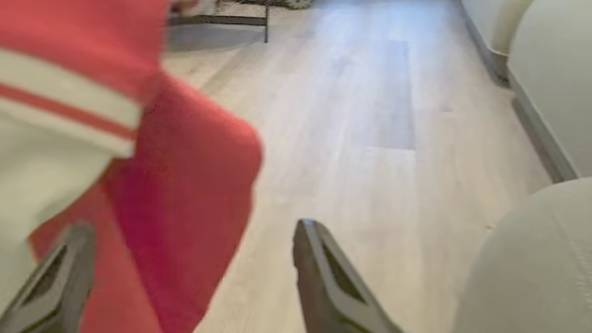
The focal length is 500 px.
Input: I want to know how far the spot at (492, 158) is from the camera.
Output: 139.0 cm, roughly.
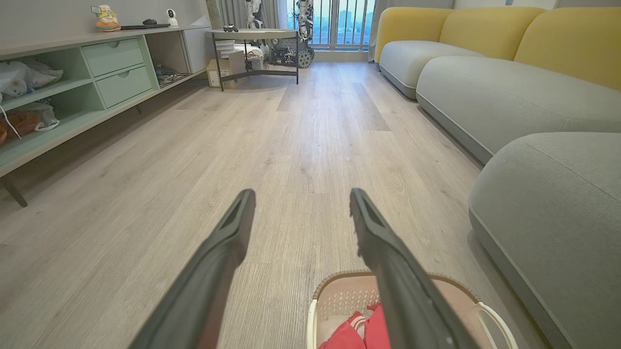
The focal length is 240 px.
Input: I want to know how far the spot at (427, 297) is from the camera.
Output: 6.1 cm, roughly.
